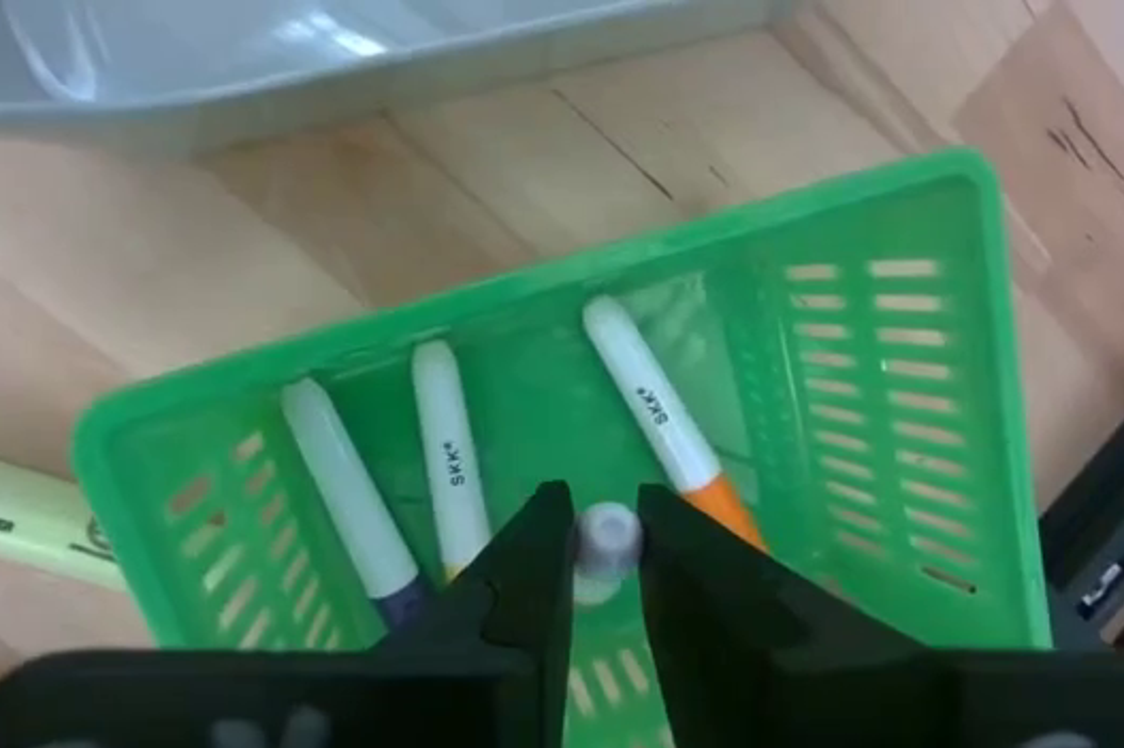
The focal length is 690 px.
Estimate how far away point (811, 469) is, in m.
0.18
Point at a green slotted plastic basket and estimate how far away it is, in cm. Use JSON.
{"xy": [877, 405], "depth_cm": 15.1}
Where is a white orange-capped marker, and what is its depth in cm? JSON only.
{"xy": [664, 435], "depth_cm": 15.8}
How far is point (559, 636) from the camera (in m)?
0.08
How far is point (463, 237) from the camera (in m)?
0.16
